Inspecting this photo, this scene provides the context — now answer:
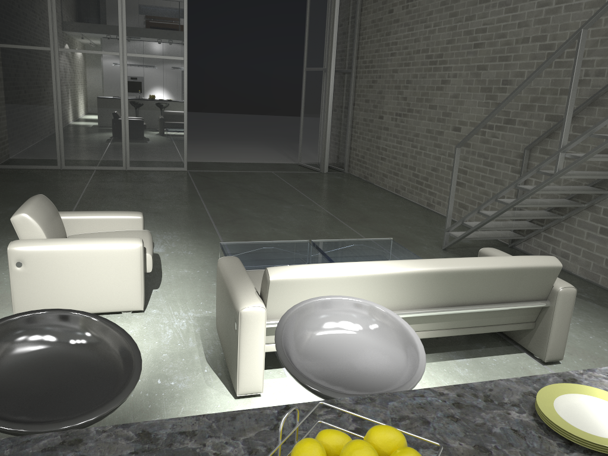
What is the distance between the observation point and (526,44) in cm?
574

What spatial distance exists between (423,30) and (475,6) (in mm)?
1324

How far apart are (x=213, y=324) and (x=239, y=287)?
893mm

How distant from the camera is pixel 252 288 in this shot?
2.85 m

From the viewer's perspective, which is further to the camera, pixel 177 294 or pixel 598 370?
pixel 177 294

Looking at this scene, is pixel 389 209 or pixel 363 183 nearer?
pixel 389 209

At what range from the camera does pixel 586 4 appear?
195 inches

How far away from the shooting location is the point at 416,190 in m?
8.12

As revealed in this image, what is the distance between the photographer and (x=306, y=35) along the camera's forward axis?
1084 cm

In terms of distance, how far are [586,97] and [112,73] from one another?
7.42 m

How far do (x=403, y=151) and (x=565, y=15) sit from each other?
3.56 meters

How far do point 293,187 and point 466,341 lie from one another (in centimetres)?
562

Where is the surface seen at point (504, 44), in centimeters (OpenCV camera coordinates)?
(232, -212, 608)

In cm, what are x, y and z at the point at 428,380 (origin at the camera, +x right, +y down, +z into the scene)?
(73, 89, 307)

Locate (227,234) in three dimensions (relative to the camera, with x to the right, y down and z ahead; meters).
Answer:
(-0.85, 0.07, 5.84)

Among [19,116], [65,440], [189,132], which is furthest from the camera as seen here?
[189,132]

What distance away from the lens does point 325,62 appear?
10.2 m

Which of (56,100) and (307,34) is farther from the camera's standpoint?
(307,34)

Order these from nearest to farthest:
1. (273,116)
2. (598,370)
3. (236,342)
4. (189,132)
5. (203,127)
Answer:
(598,370) < (236,342) < (189,132) < (203,127) < (273,116)

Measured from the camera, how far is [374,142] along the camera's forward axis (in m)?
9.59

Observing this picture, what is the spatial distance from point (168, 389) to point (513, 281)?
80.9 inches

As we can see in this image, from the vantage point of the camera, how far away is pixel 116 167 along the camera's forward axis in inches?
374

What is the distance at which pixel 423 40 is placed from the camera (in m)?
7.84
